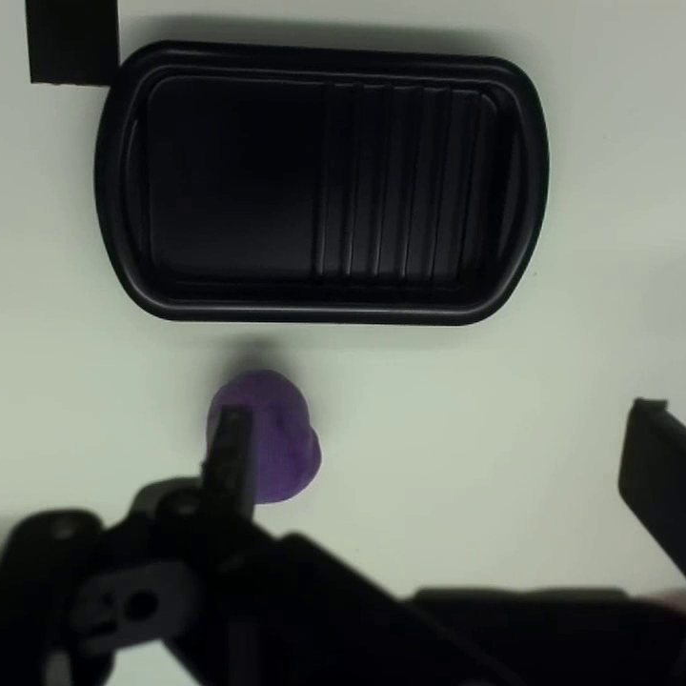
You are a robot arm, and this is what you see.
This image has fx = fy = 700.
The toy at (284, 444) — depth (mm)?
400 mm
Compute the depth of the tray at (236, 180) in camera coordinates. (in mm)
411 mm
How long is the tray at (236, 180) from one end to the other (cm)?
25 cm
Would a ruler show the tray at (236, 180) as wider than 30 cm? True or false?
false
